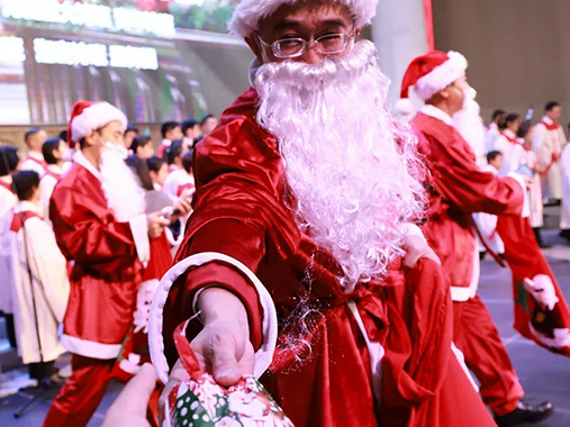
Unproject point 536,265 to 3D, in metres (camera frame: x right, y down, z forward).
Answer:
(1.21, 0.25, 3.32)

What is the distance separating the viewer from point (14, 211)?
5117 mm

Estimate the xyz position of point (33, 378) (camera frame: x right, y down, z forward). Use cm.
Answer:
(-187, 122, 505)

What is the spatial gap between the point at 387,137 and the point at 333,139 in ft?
0.61

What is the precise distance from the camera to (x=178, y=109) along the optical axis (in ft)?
34.9

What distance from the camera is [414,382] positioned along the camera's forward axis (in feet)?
4.86

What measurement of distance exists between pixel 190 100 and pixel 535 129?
5.60m

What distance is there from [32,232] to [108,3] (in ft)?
17.5

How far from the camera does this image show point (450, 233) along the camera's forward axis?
3247mm

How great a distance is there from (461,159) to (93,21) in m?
7.29

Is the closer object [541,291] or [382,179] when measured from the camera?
[382,179]

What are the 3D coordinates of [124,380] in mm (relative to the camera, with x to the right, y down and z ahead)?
(-888, 922, 3761)

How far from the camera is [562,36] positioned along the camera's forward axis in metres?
14.1

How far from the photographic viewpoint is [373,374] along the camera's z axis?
1.56 m

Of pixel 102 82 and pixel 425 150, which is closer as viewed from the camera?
pixel 425 150

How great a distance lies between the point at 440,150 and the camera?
10.2 ft

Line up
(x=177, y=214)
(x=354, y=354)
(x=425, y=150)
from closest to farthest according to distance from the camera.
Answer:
1. (x=354, y=354)
2. (x=425, y=150)
3. (x=177, y=214)

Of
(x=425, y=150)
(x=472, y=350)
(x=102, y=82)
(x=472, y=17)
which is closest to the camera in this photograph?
(x=425, y=150)

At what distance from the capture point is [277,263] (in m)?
1.50

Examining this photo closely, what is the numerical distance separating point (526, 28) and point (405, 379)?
47.7 ft

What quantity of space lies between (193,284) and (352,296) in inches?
21.9

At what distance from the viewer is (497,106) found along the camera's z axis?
15.1 metres
